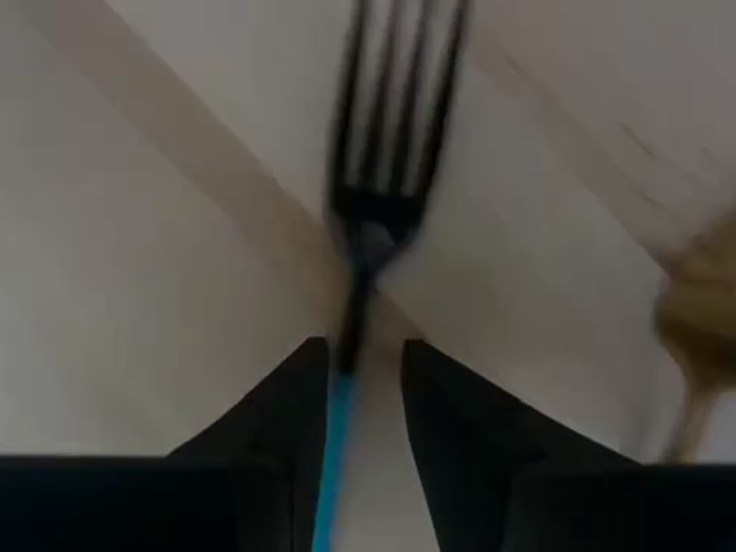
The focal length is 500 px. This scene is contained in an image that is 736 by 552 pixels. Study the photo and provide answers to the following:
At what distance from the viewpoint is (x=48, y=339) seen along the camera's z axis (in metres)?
0.116

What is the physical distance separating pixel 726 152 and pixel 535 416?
7.8 cm

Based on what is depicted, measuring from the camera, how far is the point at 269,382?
80mm

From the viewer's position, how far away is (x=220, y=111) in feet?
0.357

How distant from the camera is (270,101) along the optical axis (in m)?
0.109

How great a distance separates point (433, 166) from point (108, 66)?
76 millimetres

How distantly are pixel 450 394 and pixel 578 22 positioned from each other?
8.2 centimetres

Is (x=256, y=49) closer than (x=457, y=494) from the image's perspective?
No

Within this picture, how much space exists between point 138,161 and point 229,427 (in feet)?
0.241

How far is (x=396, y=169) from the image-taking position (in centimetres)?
11.0

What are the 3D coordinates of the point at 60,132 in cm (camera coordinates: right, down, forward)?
(-7.1, -3.3, 10.9)

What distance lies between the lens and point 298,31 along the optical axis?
10.7 cm

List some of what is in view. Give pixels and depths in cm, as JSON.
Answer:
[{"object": "gold fork", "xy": [732, 315], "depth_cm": 11.0}, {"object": "blue-handled fork", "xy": [374, 200], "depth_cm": 11.1}]

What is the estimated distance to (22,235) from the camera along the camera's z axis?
11.2 cm

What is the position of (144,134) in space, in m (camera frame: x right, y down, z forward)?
(-0.051, -0.032, 0.109)

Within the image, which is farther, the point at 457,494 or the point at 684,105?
the point at 684,105

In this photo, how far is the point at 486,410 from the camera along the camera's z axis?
0.240 ft
